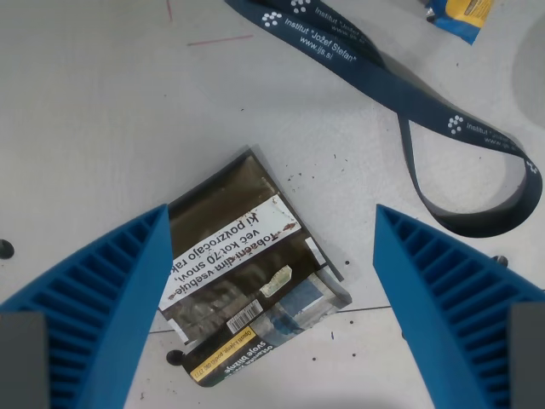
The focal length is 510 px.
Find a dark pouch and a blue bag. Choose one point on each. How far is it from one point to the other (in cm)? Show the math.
Dark pouch: pixel (247, 281), depth ≈ 41.7 cm
Blue bag: pixel (461, 15), depth ≈ 31.9 cm
Difference across the image ≈ 22.4 cm
Depth difference = 41.7 − 31.9 = 9.8 cm
Total distance = √(difference across the image² + depth difference²) = √(22.4² + 9.8²) = 24.4 cm
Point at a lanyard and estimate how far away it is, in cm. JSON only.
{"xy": [400, 94], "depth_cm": 35.0}
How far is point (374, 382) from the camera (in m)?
0.481
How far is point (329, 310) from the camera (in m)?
0.414
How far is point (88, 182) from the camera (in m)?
0.394
